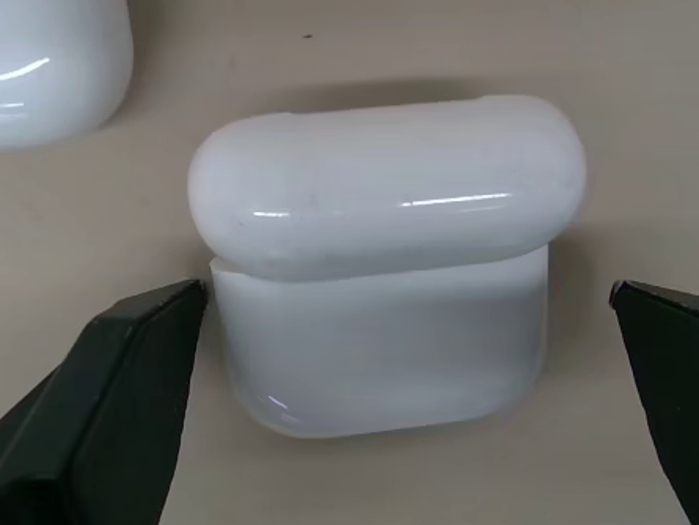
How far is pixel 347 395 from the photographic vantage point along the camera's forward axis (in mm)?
94

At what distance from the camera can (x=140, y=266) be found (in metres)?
0.10

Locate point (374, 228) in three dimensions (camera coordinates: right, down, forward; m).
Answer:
(0.003, -0.004, 0.079)

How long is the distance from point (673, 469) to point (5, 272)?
0.10 meters

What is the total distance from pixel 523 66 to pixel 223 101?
1.89 inches

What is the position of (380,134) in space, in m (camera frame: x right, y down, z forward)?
(0.004, -0.017, 0.080)

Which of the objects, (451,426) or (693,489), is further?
(451,426)

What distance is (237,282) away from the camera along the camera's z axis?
0.288 ft

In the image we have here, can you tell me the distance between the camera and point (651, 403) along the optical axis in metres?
0.09

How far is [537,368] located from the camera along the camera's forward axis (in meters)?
0.10

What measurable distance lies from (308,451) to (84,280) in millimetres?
46

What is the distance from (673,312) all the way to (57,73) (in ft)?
0.28

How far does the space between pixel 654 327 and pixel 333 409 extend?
0.05m

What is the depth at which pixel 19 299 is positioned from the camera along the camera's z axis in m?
0.10

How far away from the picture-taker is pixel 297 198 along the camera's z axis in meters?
0.08

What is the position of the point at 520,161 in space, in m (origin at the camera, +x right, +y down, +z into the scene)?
(0.022, -0.013, 0.080)

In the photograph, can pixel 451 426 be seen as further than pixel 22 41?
Yes

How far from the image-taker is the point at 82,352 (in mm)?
70

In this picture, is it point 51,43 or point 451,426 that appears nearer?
point 51,43

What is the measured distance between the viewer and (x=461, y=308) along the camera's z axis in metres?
0.09
